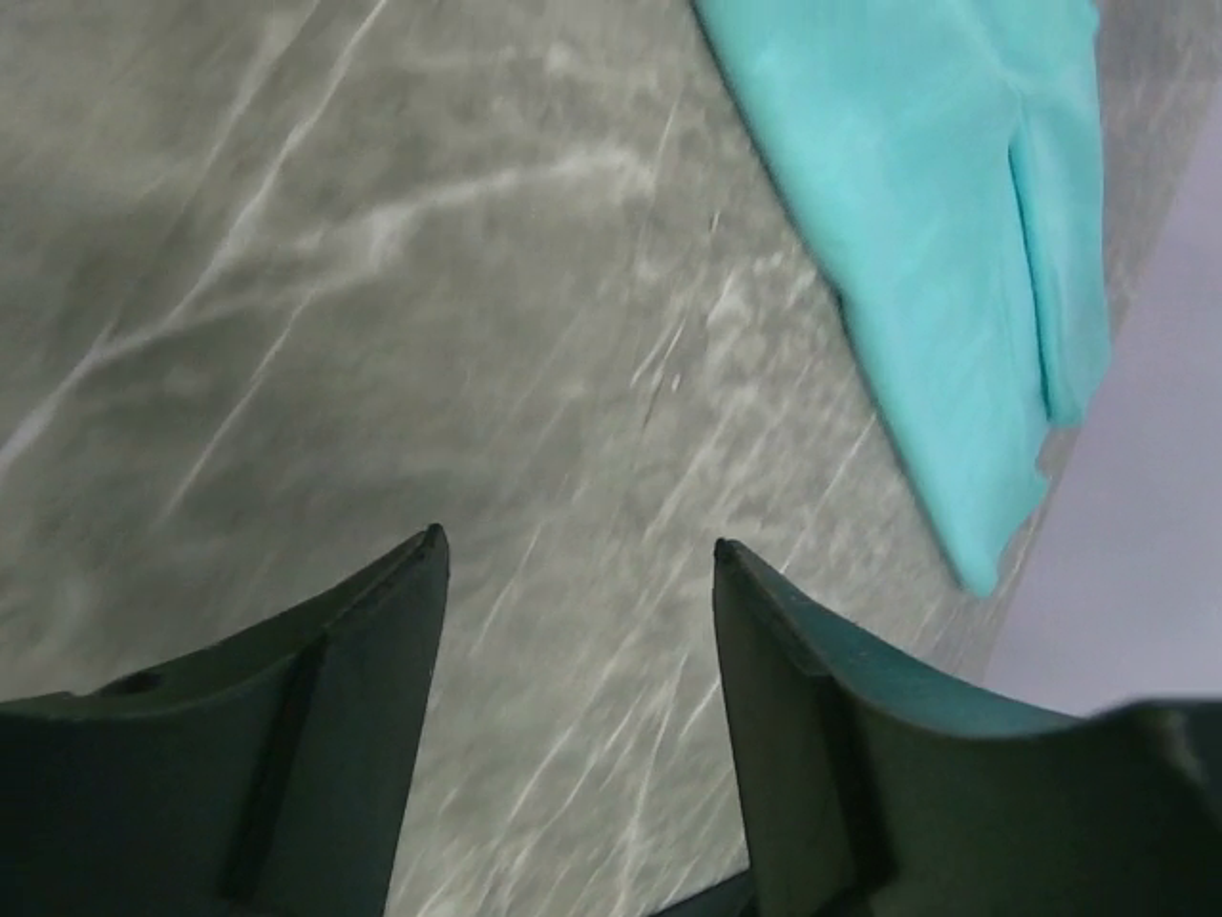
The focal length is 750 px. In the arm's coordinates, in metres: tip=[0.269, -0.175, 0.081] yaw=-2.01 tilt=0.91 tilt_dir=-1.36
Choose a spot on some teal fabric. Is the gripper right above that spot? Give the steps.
Teal fabric: at (927, 128)
Spot straight below the gripper: (394, 458)
Gap right in the picture ≈ 0.248 m
Gap up in the picture ≈ 0.089 m
Picture right, in the arm's axes = (cos(yaw), sin(yaw)) = (cos(-2.01), sin(-2.01)) = (-0.425, -0.905)
Picture up, in the arm's axes = (-sin(yaw), cos(yaw)) = (0.905, -0.425)
Move = gap right · picture right + gap up · picture up = 0.248 · (-0.425, -0.905) + 0.089 · (0.905, -0.425) = (-0.025, -0.262) m
New position = tip + move = (0.269, -0.175) + (-0.025, -0.262) = (0.244, -0.437) m
Distance to move = √((-0.025)² + (-0.262)²) = 0.263 m
Lined up (within 0.02 m)? 0.263 ≥ 0.02, so no
